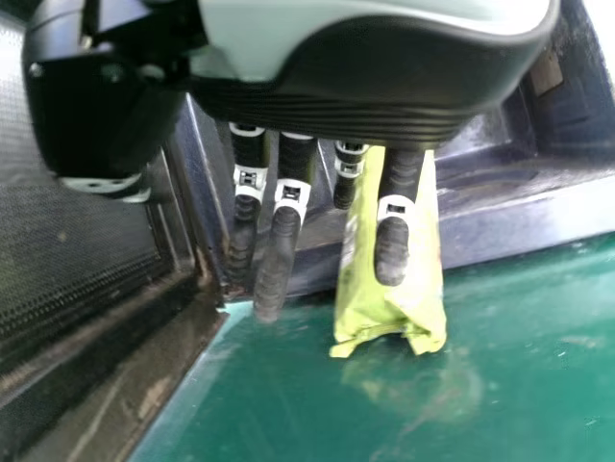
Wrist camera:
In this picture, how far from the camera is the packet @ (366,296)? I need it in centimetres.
16.8

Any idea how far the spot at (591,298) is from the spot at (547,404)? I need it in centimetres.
8.1

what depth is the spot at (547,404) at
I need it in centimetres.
9.6

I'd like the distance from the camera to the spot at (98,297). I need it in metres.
0.154

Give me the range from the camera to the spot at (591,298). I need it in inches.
5.7

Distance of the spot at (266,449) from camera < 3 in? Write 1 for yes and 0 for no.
0

